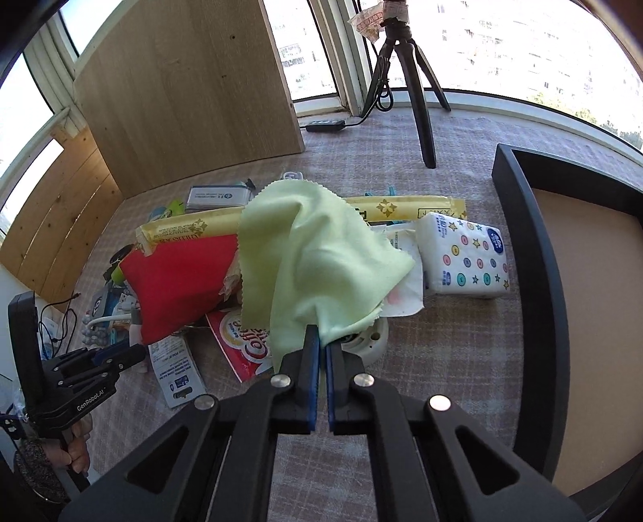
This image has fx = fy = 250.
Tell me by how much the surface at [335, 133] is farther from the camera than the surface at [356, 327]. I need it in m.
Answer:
0.232 metres.
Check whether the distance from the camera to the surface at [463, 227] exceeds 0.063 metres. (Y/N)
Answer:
Y.
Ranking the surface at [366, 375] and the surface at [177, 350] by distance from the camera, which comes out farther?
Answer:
The surface at [177, 350].
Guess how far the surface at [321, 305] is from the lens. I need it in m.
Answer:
0.125 metres.
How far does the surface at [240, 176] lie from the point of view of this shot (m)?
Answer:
0.350 metres.
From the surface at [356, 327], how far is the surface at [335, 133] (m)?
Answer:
0.331 metres.
